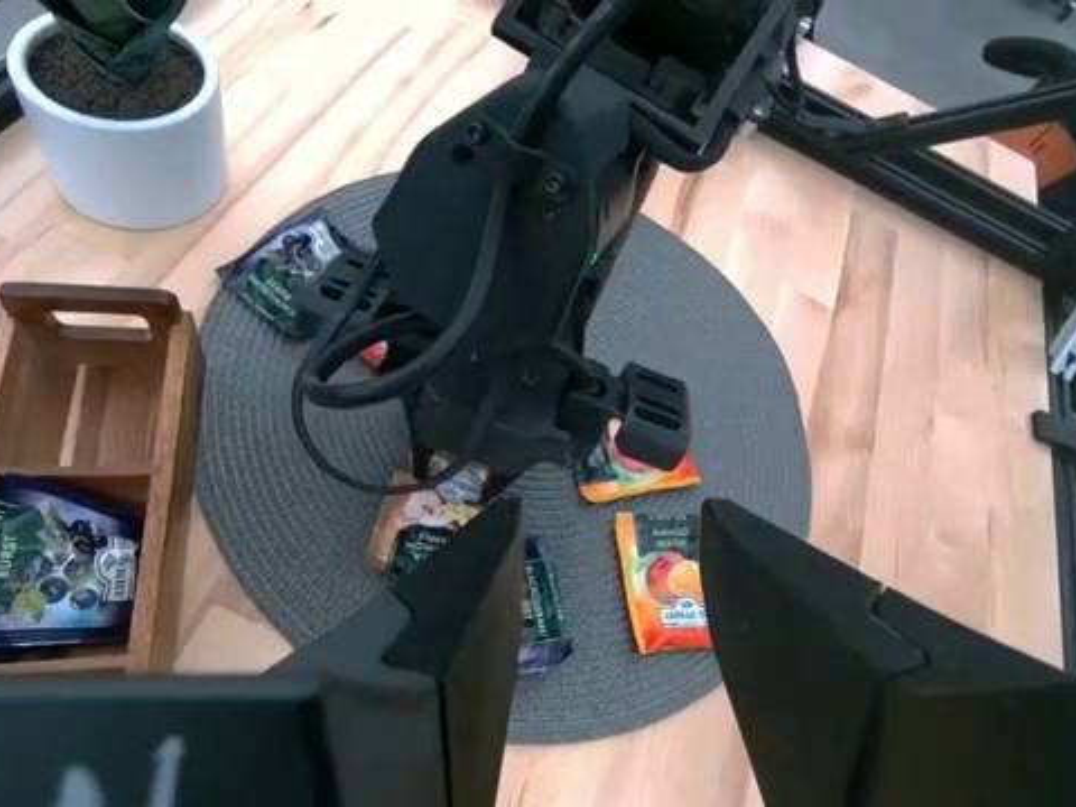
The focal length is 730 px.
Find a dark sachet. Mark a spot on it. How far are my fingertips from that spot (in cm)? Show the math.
Where the fingertips would meet: pixel (615, 537), depth ≈ 11.0 cm
Dark sachet: pixel (52, 539), depth ≈ 28.7 cm
Ahead = object depth - fingertip depth = 28.7 - 11.0 = 17.7 cm
Right of the fingertips ≈ -20.8 cm
Down from the fingertips ≈ 3.2 cm
Distance = sqrt(ahead^2 + right^2 + down^2) = sqrt(17.7^2 + (-20.8)^2 + 3.2^2) = 27.5 cm
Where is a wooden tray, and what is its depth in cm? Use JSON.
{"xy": [86, 395], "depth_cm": 35.1}
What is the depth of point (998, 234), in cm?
64.0
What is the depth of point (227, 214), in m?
0.43
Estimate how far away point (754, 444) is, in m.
0.46
